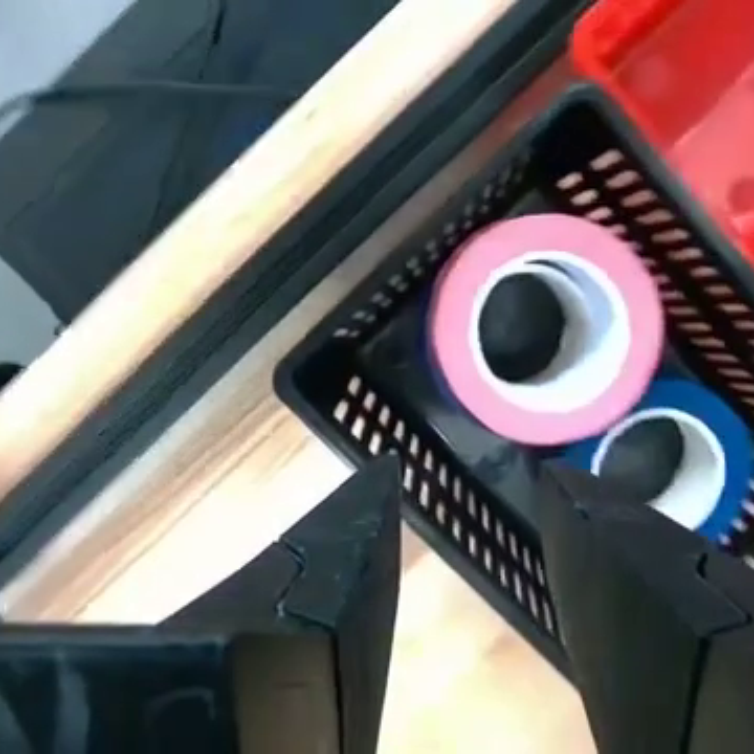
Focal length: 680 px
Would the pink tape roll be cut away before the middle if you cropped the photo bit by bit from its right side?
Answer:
Yes
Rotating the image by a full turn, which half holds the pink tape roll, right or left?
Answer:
Right
